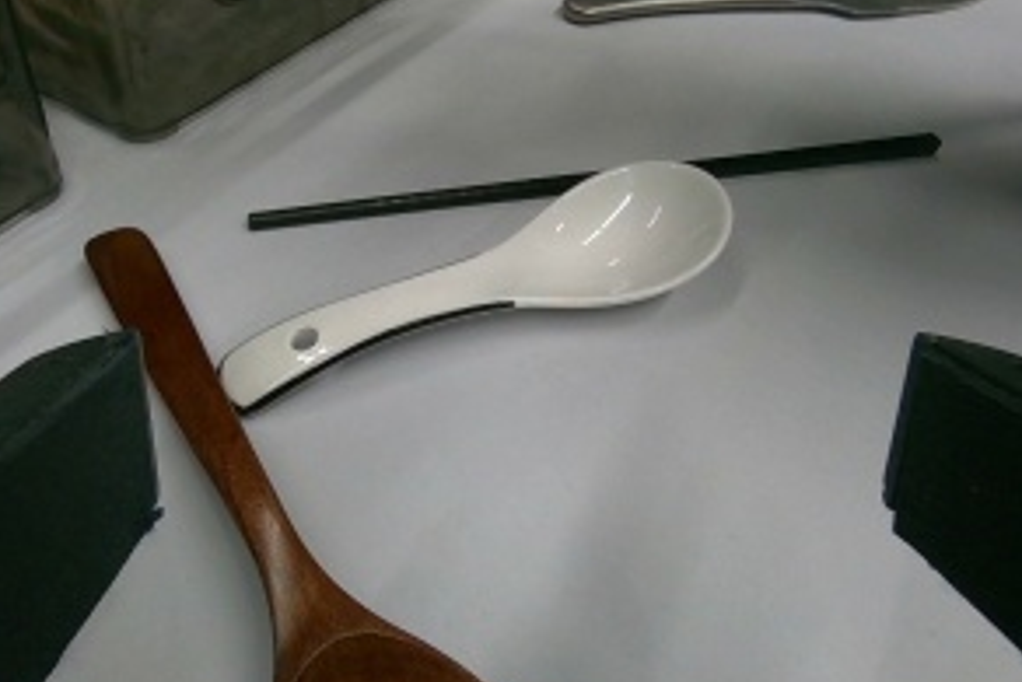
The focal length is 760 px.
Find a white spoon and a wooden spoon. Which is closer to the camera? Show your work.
White spoon: pixel (624, 239), depth ≈ 20.2 cm
Wooden spoon: pixel (362, 676), depth ≈ 12.0 cm
Depths: 12.0 < 20.2
Answer: wooden spoon
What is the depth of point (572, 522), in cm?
15.6
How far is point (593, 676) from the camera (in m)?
0.135
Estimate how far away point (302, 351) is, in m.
0.165
